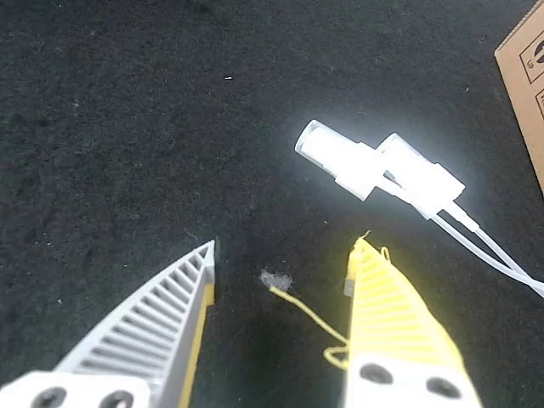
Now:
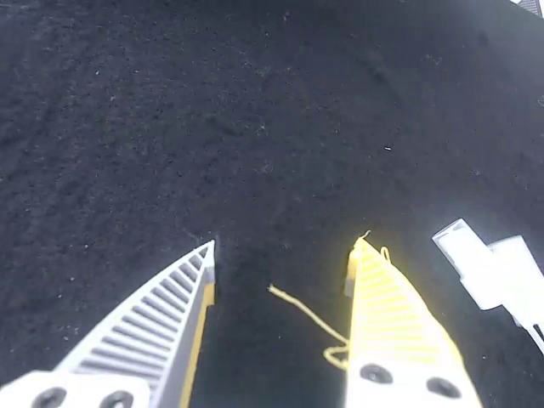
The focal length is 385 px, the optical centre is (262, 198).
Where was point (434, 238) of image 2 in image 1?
[298, 149]
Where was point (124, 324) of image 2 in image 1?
on the gripper
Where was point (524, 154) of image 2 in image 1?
[377, 35]
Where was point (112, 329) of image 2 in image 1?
on the gripper
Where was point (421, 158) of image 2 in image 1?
[267, 76]
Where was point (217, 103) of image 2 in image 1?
[23, 96]
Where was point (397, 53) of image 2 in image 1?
out of view
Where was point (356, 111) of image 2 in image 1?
[185, 53]
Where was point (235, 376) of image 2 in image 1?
hidden
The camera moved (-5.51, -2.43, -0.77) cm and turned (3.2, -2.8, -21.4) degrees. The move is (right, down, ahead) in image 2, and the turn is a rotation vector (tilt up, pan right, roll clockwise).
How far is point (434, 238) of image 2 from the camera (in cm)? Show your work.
Match in image 1: (298, 149)
Lens distortion: small
With the camera's turn undone = (298, 149) rotated by (-3.2, 2.8, 21.4) degrees = (328, 190)
Disparity in x = 328 − 434 = -106 px
Pixels from centre = 328 − 262 = 66 px
Depth = (focal length × move right − pixels from centre × move ahead) / disparity = (385 × (-5.51) − 66 × (-0.77)) / (-106) = (-2121.35 − (-50.82)) / (-106) = -2070.53 / (-106) = 19.5 cm
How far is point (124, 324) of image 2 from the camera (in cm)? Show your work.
Match in image 1: it moves with the camera, so can't triangulate
Depth by eye ≈ 9.2 cm
